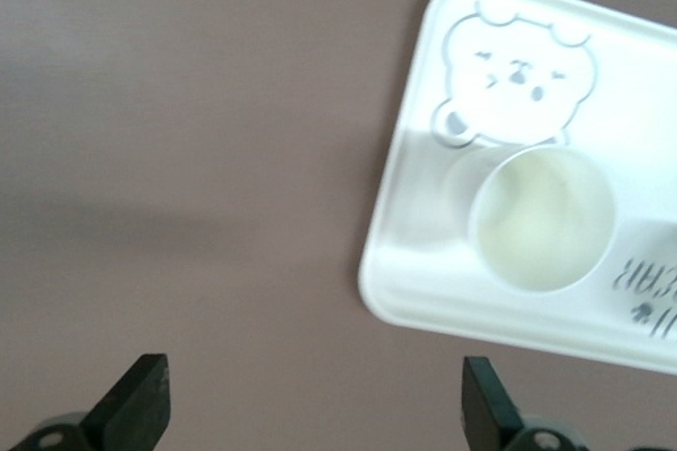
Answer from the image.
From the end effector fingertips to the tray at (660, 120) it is 29.5 centimetres.
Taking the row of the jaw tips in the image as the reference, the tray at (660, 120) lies above it.
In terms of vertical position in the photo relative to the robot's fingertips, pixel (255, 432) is further down.
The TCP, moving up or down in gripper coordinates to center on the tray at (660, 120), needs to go 9.4 centimetres up.
